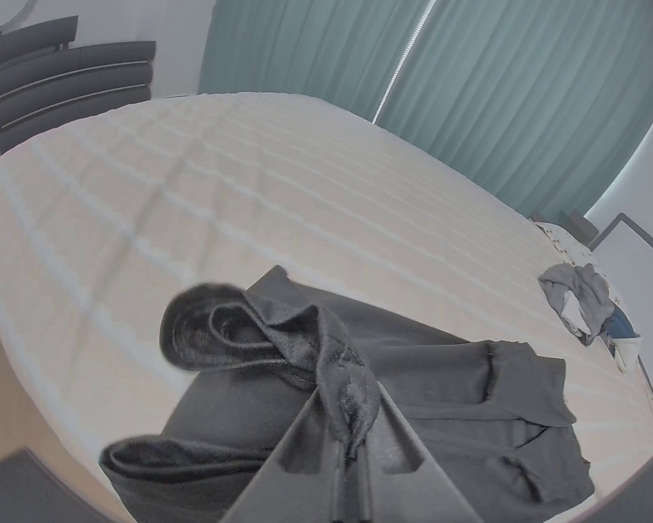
At what distance from the camera does the surface at (374, 183) appear? Answer in a sentence. The camera is 491 mm from the surface at (374, 183).
What's the depth of the surface at (315, 235) in this frame? Tell me briefly. Estimated at 297 mm.
Measure the straight-line distance from the surface at (241, 333) to the surface at (374, 183). Answer in a sentence. The distance is about 432 mm.
